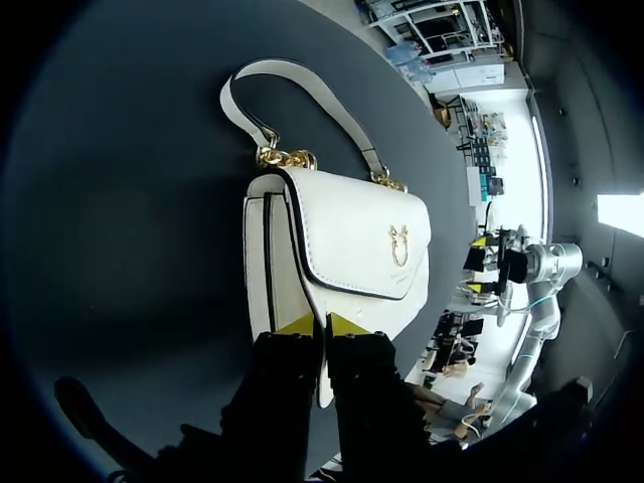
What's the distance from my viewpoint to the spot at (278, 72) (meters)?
The depth is 0.14 m.

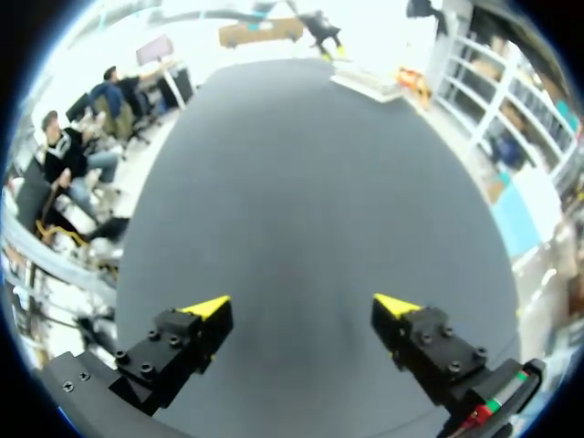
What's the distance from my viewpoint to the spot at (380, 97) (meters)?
The depth is 0.43 m.

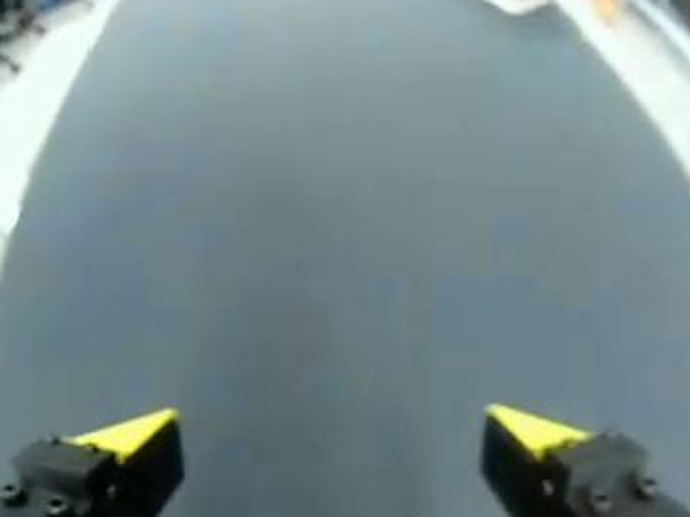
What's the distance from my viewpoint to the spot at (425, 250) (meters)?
The depth is 0.29 m.

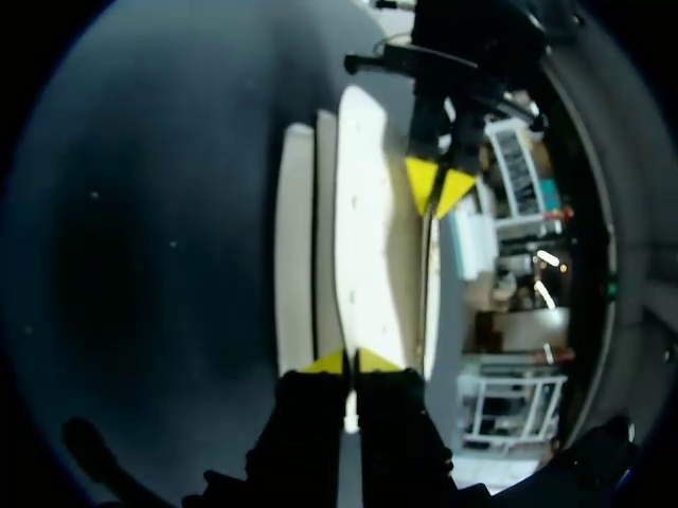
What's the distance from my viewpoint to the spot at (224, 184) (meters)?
The depth is 0.11 m.

